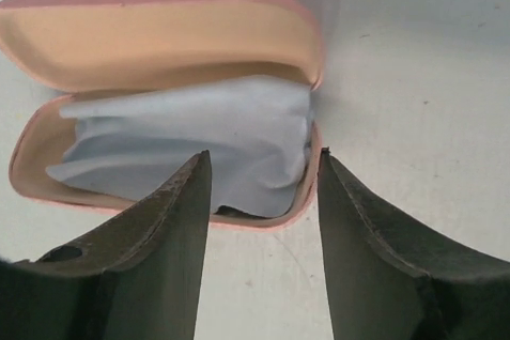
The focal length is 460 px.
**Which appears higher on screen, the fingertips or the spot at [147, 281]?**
the fingertips

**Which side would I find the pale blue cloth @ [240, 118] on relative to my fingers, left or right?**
left

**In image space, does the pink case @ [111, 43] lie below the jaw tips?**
no

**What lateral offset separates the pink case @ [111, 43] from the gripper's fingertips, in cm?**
7.3 centimeters to the left

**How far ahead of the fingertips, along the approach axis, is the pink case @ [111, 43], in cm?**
approx. 8.3 centimeters

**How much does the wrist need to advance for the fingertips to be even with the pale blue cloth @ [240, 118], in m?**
approx. 0.057 meters

